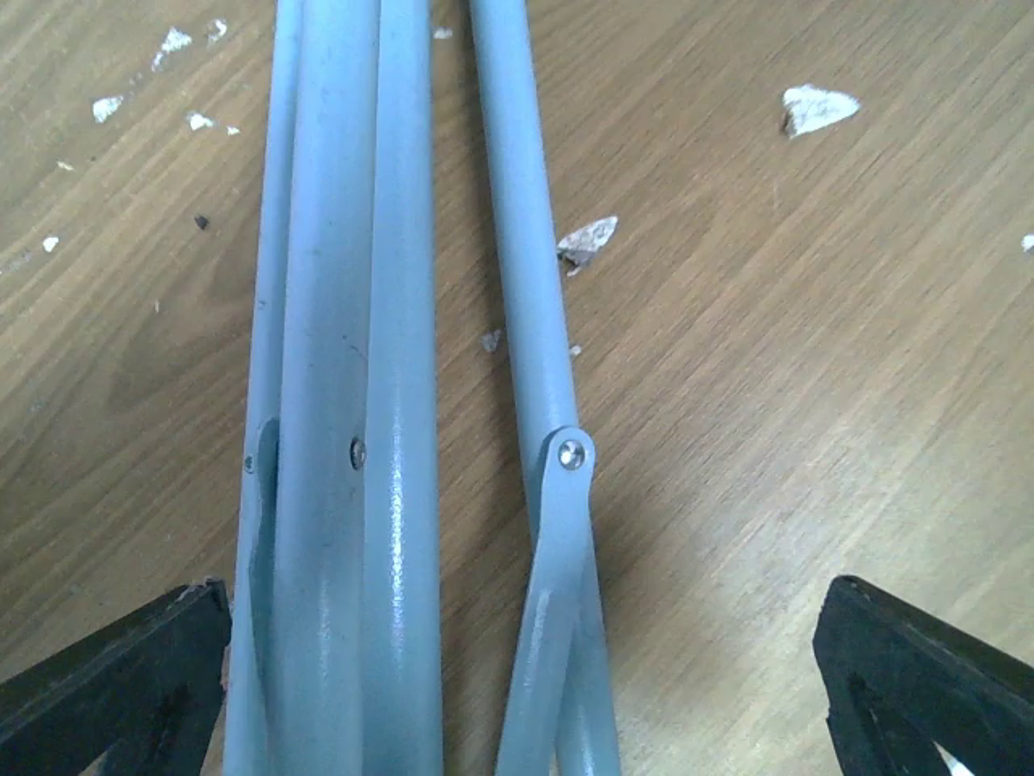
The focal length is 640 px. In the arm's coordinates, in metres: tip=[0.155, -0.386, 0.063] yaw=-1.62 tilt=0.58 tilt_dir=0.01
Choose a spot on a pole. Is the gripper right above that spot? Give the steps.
Pole: pixel (399, 574)
Where the gripper would land: (524, 591)
Error right in the image ~ -0.022 m
Error up in the image ~ 0.004 m
Image right, in the arm's axes = (cos(yaw), sin(yaw)) = (cos(-1.62), sin(-1.62)) = (-0.049, -0.999)
Image up, in the arm's axes = (-sin(yaw), cos(yaw)) = (0.999, -0.049)
Move = error right * image right + error up * image up = -0.022 * (-0.049, -0.999) + 0.004 * (0.999, -0.049) = (0.005, 0.022) m
Target = tip + move = (0.155, -0.386) + (0.005, 0.022) = (0.160, -0.364) m
Length of the move = sqrt(0.005**2 + 0.022**2) = 0.023 m
Lined up (within 0.02 m)? 0.023 >= 0.02, so no
